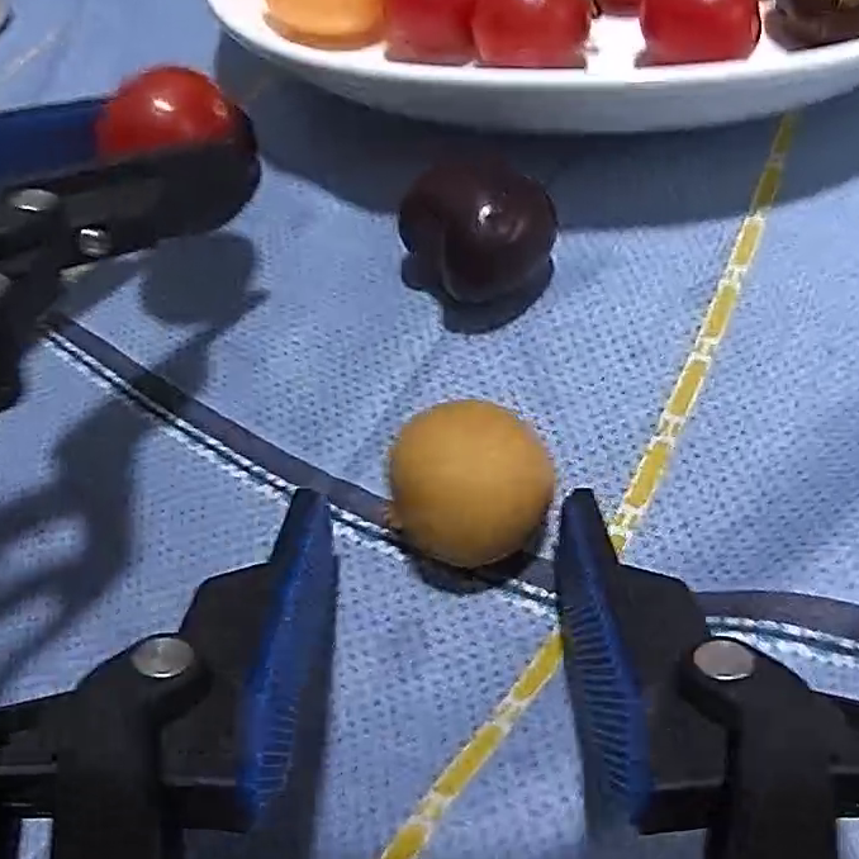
Question: From the camera's point of view, is the white oval plate at <615, 94> or the round yellow-brown fruit at <466, 471> farther away?
Answer: the white oval plate

Question: I'm curious how wide the round yellow-brown fruit at <466, 471> is. No need to be exact.
Answer: approx. 3 cm

